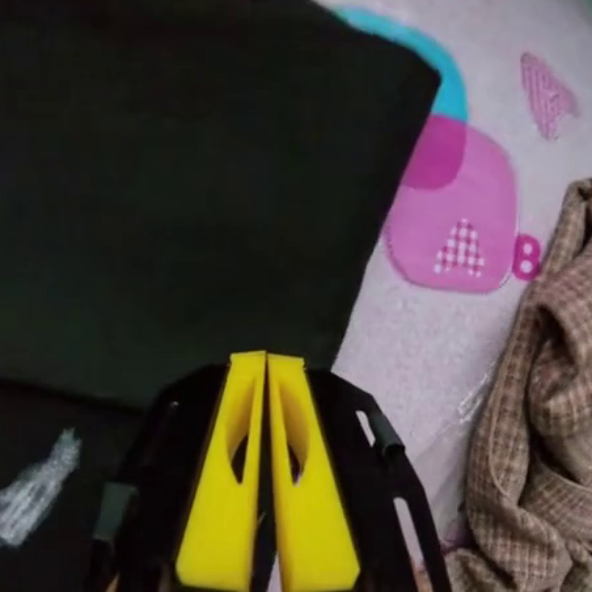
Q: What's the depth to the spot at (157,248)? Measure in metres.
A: The depth is 0.161 metres.
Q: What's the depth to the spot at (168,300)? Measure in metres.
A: The depth is 0.165 metres.
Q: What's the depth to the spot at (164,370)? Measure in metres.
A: The depth is 0.165 metres.
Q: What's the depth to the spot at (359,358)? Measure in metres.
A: The depth is 0.222 metres.
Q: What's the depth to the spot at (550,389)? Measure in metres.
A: The depth is 0.196 metres.
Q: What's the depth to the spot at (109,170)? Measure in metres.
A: The depth is 0.151 metres.
